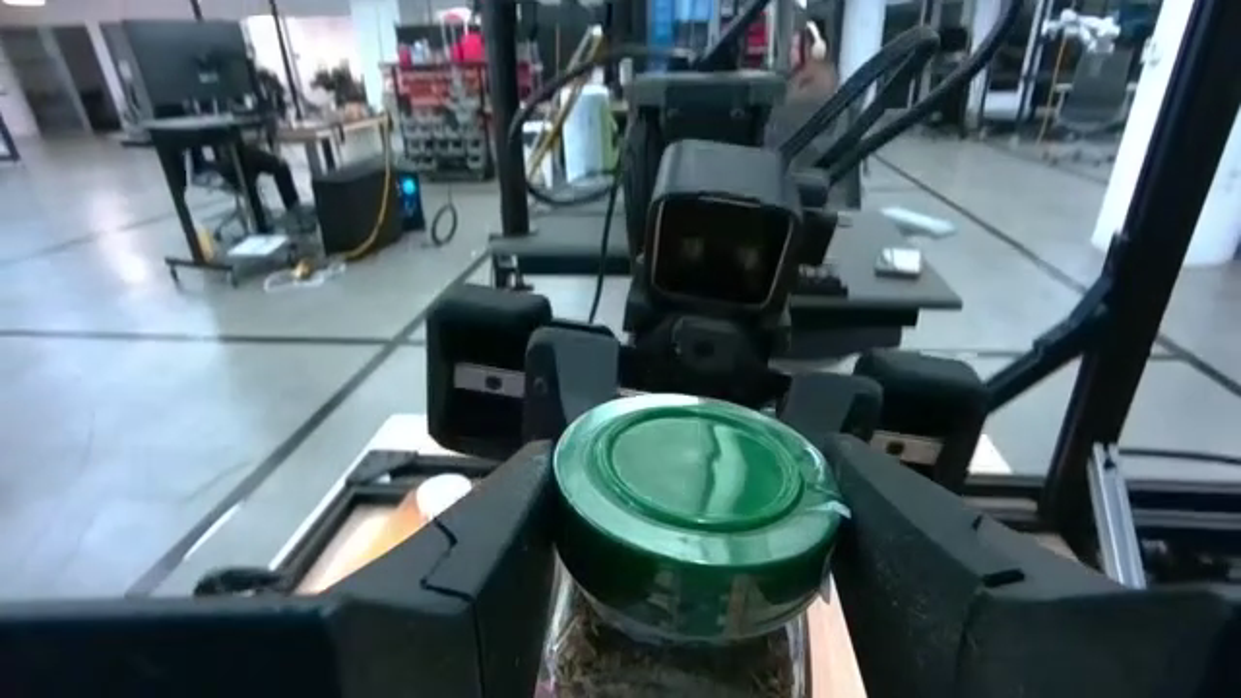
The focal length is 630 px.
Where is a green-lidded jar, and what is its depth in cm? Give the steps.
Pixel: (704, 507)
Edges: (567, 517), (844, 517)
Size in the image = 844 - 567 = 277 px
Physical size ≈ 3.8 cm
Depth = focal length * physical size / size in the image = 630 * 3.8 / 277 = 8.6 cm
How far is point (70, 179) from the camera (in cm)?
563.0
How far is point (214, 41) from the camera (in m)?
3.708
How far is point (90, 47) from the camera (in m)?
5.312
